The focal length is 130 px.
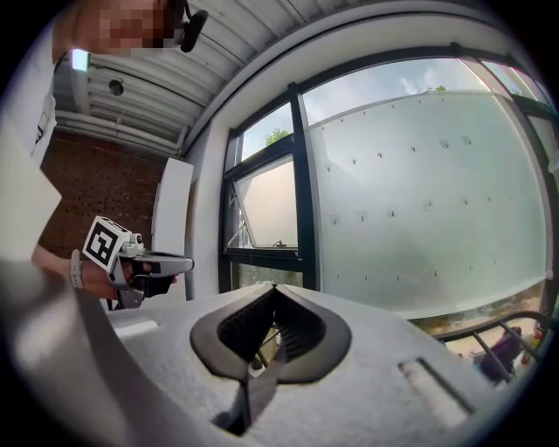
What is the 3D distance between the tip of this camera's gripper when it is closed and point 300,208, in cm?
65.9

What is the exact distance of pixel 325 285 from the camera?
0.69m

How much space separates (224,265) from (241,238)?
328mm

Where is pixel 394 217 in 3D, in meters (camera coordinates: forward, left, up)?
(0.514, -0.566, 0.018)

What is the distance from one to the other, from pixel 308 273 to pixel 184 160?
7.970 ft

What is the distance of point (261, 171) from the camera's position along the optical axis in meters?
1.15

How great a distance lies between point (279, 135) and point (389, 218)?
3.465 ft

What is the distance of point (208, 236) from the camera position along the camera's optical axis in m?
1.14

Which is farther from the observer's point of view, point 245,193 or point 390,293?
point 245,193

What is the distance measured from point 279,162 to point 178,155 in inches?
68.68

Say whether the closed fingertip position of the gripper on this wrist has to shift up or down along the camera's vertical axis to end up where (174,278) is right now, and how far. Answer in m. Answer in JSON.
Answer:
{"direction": "down", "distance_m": 0.057}

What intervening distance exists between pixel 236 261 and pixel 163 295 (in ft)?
2.19

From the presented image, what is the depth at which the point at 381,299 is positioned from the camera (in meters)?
0.50

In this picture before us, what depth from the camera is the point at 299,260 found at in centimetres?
72.2

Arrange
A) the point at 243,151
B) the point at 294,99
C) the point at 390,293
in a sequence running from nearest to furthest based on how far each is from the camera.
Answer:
the point at 390,293, the point at 294,99, the point at 243,151

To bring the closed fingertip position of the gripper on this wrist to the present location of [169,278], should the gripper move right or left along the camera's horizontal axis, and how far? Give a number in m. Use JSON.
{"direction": "left", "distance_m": 0.195}

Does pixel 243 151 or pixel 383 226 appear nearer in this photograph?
pixel 383 226

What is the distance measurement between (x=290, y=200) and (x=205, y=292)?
110.6 cm

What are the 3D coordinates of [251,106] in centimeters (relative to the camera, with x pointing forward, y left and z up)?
(113.2, 27.2, 123.1)

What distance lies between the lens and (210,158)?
121.7cm

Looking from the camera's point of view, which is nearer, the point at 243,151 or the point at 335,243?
the point at 335,243

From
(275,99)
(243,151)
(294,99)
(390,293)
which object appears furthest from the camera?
(243,151)

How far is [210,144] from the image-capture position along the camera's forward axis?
3.995 ft

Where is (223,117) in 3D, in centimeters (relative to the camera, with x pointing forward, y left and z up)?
(123.0, 61.5, 120.0)

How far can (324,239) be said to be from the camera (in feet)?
2.39

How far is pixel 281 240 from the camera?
1153 mm

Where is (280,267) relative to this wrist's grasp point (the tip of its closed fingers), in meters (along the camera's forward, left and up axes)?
(0.695, -0.033, -0.236)
